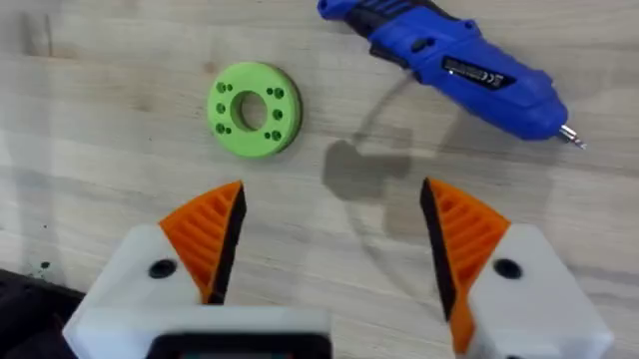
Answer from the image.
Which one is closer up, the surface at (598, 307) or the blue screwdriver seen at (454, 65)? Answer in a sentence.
Of the surface at (598, 307) and the blue screwdriver seen at (454, 65), the camera is closer to the blue screwdriver seen at (454, 65).
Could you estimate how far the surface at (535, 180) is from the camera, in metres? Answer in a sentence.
The surface at (535, 180) sits 0.305 metres from the camera.
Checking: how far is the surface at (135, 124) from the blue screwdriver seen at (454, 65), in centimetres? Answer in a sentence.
Going straight from the surface at (135, 124) to the blue screwdriver seen at (454, 65) covers 33.3 centimetres.
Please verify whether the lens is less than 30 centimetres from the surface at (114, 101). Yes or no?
No
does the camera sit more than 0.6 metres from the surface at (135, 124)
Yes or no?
No
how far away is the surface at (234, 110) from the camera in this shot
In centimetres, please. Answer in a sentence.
The range from the camera to the surface at (234, 110) is 35.1 centimetres.
